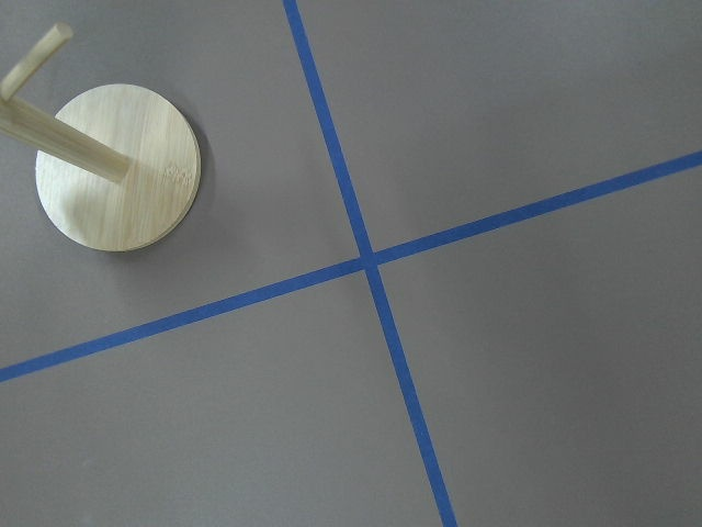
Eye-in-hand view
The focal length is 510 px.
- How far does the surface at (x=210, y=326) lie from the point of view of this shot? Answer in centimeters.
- Roughly 38.8 centimeters from the viewpoint.
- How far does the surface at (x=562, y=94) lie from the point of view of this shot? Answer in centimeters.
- Roughly 38.2 centimeters from the viewpoint.
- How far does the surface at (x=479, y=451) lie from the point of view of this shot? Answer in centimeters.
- Roughly 37.1 centimeters from the viewpoint.
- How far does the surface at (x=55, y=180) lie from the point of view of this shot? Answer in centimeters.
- Roughly 39.1 centimeters from the viewpoint.
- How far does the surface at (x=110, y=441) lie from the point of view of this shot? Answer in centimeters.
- Roughly 38.7 centimeters from the viewpoint.
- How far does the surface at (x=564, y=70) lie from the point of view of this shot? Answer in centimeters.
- Roughly 38.3 centimeters from the viewpoint.
